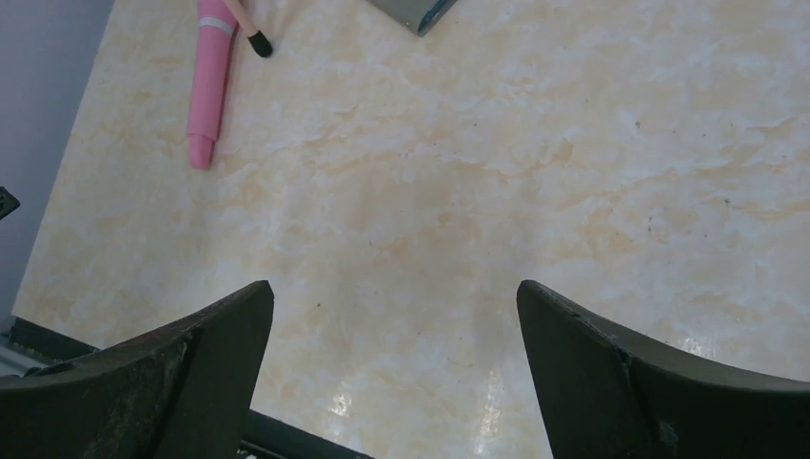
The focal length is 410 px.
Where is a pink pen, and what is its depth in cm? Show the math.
Pixel: (218, 21)
Edge pixels: (193, 83), (224, 85)
Size in pixels = √((224 - 193)² + (85 - 83)²) = 31 px
True size ≈ 3.3 cm
Distance from the camera = focal length · true size / size in pixels = 410 · 3.3 / 31 = 43.6 cm
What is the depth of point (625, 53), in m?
0.336
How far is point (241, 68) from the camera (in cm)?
49.4
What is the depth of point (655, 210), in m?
0.305
